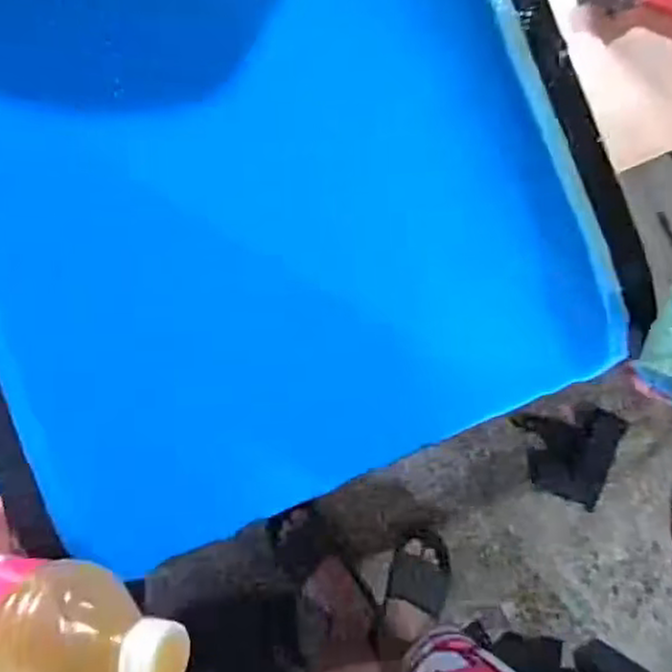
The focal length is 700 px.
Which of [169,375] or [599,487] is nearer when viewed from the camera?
[169,375]

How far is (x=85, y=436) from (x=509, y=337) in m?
0.313

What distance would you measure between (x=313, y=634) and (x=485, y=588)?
31.2 cm

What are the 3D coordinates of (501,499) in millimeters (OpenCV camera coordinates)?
(298, 291, 1274)

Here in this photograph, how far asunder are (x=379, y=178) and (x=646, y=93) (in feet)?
0.898

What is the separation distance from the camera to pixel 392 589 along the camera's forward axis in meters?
1.221

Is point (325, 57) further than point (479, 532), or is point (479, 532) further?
point (479, 532)

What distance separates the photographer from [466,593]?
1236 mm

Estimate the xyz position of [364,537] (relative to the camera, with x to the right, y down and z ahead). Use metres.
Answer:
(0.050, 0.344, 1.231)

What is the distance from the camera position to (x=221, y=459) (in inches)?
20.85

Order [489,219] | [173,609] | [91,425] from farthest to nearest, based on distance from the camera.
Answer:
1. [173,609]
2. [489,219]
3. [91,425]

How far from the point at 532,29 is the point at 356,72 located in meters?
0.137

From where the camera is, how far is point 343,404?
558mm

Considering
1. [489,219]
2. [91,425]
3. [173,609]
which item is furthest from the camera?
[173,609]

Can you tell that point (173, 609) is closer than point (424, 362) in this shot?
No

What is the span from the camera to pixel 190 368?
1.735 feet

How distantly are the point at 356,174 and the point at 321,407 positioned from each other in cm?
18.6

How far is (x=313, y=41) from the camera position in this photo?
0.536 m

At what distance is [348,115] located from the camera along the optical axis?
544 millimetres

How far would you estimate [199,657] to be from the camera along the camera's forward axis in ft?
3.950

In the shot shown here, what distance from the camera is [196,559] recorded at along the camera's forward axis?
3.987 feet

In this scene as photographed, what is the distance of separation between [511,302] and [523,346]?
0.035 m

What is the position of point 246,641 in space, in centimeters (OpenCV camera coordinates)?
(-14.8, 50.5, 119.6)
